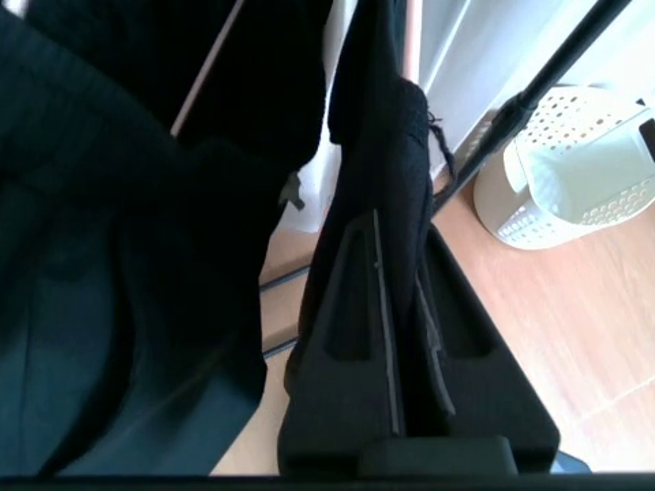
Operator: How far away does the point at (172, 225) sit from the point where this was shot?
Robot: 0.200 metres
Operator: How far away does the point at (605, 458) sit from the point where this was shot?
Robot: 1.176 metres
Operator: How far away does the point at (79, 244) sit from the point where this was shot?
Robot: 0.167 metres
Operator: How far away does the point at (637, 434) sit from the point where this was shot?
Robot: 1.201 metres
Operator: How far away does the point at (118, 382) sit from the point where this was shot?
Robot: 0.184 metres
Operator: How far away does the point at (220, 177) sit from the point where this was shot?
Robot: 0.203 metres
